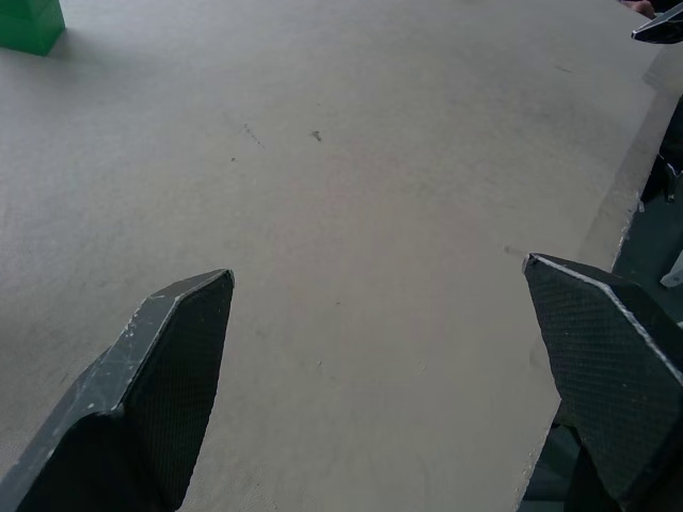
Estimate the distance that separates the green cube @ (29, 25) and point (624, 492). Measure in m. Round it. I get 0.29 m.
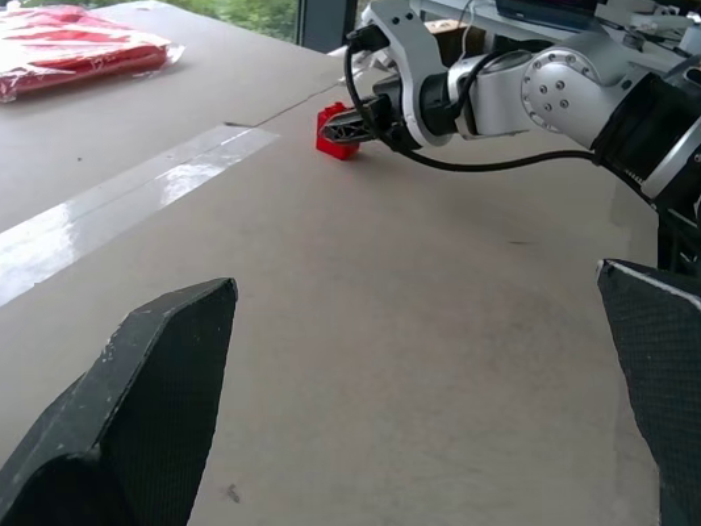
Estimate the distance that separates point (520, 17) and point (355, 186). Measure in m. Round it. I get 1.03 m.
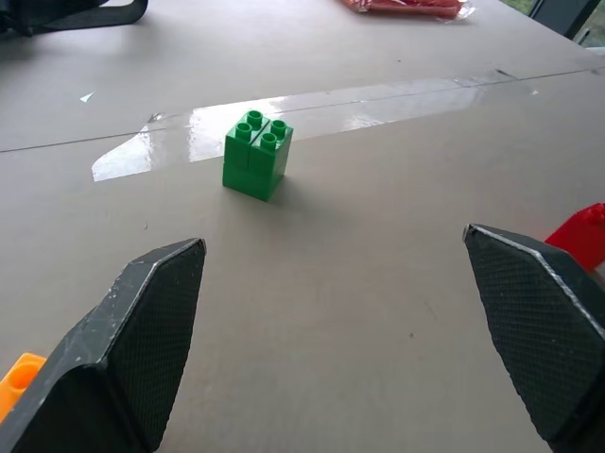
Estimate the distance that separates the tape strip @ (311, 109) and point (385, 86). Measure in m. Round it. I get 0.10 m.
